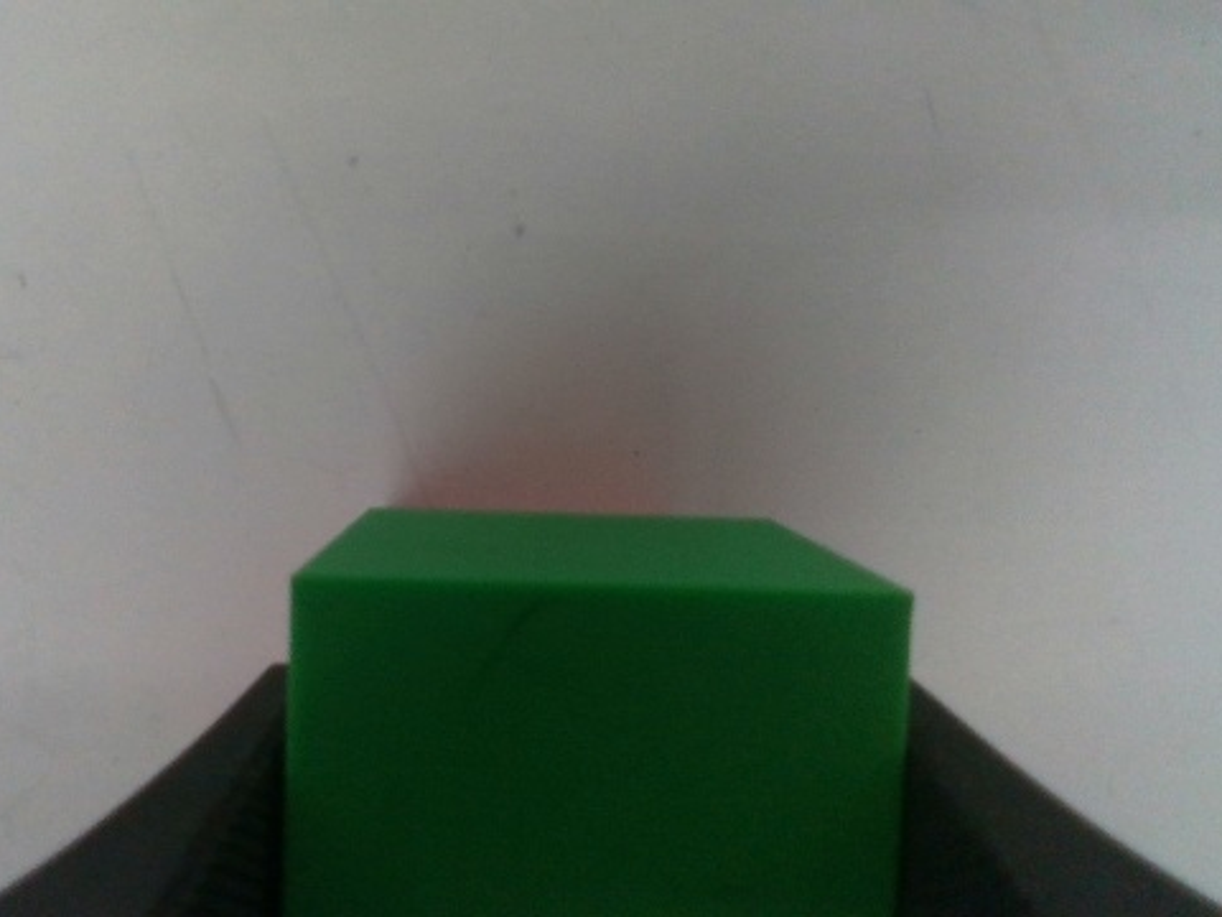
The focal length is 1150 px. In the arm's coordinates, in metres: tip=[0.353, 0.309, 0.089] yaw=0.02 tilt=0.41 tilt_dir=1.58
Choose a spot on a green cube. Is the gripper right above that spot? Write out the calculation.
Green cube: at (594, 701)
Spot straight below the gripper: (571, 763)
Error right in the image ≈ 0.001 m
Error up in the image ≈ 0.009 m
Image right, in the arm's axes = (cos(yaw), sin(yaw)) = (cos(0.02), sin(0.02)) = (1.000, 0.020)
Image up, in the arm's axes = (-sin(yaw), cos(yaw)) = (-0.020, 1.000)
Move = error right × image right + error up × image up = 0.001 × (1.000, 0.020) + 0.009 × (-0.020, 1.000) = (0.001, 0.009) m
Goal = tip + move = (0.353, 0.309) + (0.001, 0.009) = (0.354, 0.318) m
Length of the move = √(0.001² + 0.009²) = 0.009 m
Lined up (within 0.02 m)? 0.009 < 0.02, so yes
